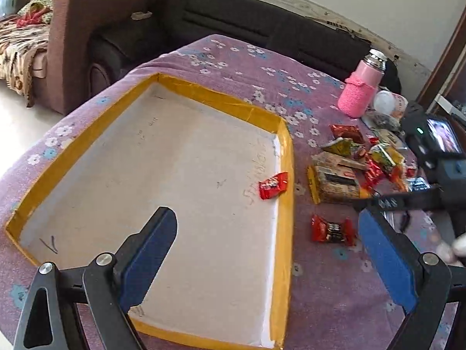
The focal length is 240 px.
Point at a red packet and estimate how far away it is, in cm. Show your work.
Location: (270, 187)
Edge pixels: (259, 193), (287, 179)
Apparent span = √((287 - 259)² + (193 - 179)²) = 31 px
Real span ≈ 3.7 cm
Depth = focal length · real span / apparent span = 240 · 3.7 / 31 = 28.6 cm
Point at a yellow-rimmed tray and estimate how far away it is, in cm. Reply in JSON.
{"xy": [186, 147], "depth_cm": 29.5}
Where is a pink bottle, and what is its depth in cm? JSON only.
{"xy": [358, 93], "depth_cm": 56.2}
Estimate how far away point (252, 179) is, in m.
0.300
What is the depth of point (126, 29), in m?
1.112
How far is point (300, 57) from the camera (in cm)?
151.0
